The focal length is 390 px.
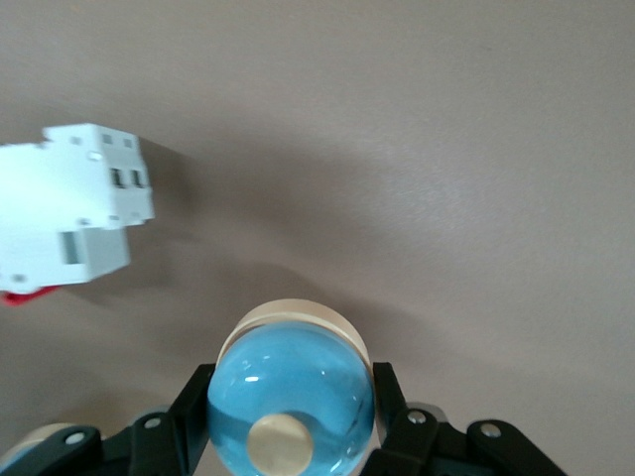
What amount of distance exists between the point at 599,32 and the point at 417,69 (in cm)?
8.7

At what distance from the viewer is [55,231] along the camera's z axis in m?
0.160

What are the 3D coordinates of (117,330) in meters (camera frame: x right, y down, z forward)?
(-0.108, 0.049, 0.204)

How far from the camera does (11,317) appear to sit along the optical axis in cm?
20.4

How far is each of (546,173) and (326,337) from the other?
0.143 m

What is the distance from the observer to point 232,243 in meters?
0.197

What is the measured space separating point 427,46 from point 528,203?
0.092 metres

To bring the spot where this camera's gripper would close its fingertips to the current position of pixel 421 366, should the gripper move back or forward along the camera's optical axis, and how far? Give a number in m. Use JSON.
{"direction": "forward", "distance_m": 0.039}

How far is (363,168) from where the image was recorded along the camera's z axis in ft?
0.626

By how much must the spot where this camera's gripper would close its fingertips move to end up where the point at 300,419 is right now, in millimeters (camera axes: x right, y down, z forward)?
(5, -6, -51)

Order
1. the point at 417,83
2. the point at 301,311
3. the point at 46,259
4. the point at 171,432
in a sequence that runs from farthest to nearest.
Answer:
the point at 417,83
the point at 46,259
the point at 301,311
the point at 171,432

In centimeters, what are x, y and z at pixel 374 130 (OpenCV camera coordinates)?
(2.7, -5.4, 18.8)

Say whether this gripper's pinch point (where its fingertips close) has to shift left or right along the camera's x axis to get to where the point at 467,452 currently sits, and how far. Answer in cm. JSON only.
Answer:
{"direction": "right", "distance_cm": 5.1}

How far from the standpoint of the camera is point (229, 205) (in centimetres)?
19.4

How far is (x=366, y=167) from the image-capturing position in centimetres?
19.1

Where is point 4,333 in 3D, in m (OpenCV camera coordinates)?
(-0.170, 0.051, 0.205)

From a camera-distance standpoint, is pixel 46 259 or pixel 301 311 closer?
pixel 301 311

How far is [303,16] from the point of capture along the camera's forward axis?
0.593 feet

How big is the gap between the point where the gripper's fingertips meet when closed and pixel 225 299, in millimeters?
61

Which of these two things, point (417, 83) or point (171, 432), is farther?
point (417, 83)

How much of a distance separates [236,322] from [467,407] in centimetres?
13.2

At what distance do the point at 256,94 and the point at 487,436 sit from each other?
0.168 meters

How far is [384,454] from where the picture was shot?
90 millimetres

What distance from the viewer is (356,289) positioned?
199 millimetres

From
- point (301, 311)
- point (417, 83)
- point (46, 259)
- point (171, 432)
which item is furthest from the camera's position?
point (417, 83)

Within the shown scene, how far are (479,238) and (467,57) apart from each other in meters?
0.088
